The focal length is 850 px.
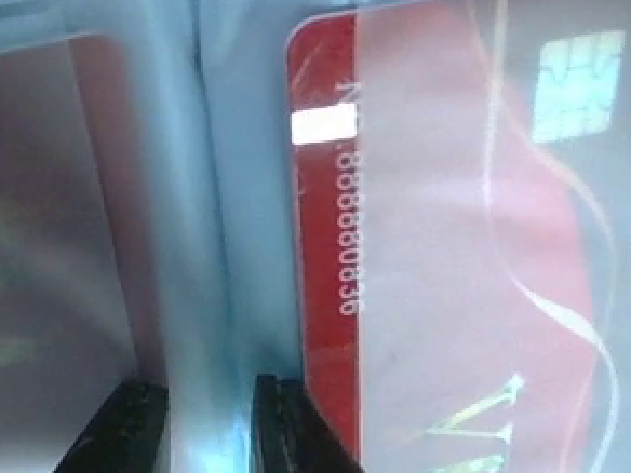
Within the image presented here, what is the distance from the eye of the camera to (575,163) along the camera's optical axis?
9.0cm

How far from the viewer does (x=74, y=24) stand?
0.221 feet

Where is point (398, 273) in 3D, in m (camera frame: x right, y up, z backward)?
(0.008, -0.004, -0.090)

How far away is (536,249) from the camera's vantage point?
9.5cm

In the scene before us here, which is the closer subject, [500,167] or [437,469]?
[500,167]

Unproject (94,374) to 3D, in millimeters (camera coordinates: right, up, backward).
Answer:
(-23, -14, -89)

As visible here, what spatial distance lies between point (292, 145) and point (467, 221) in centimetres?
2.2

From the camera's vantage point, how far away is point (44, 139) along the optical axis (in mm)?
72

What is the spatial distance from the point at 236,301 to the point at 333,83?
26 millimetres

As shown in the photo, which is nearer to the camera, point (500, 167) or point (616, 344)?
point (500, 167)

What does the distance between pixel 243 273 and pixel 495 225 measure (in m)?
0.027

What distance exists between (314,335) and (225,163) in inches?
0.92

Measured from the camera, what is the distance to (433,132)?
8.2 centimetres

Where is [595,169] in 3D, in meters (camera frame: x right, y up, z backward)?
(0.029, 0.007, -0.091)

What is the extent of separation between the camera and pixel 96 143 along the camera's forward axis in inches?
2.90

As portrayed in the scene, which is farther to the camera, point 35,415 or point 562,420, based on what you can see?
point 562,420

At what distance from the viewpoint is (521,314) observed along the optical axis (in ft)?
0.327

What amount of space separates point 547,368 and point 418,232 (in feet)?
0.097

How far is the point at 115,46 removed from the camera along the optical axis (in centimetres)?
6.9

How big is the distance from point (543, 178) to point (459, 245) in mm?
11

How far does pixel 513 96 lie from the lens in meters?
0.083
